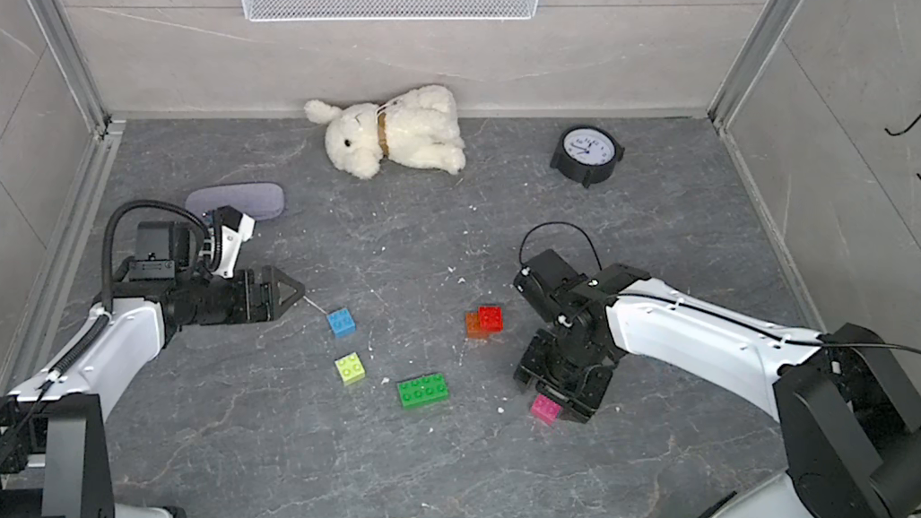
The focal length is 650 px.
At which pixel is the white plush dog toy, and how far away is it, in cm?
(418, 124), 107.7 cm
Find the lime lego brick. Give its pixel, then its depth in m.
(351, 367), 0.901 m
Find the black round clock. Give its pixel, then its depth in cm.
(586, 155), 113.2 cm
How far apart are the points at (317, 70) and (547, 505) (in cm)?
77.5
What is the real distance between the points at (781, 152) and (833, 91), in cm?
15.2
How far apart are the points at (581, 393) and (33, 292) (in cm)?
85.3
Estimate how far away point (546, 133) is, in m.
1.209
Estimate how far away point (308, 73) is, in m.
1.180
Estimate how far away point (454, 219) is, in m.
1.082
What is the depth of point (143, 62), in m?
1.170
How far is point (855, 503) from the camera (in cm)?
44.3
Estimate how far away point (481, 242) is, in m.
1.055
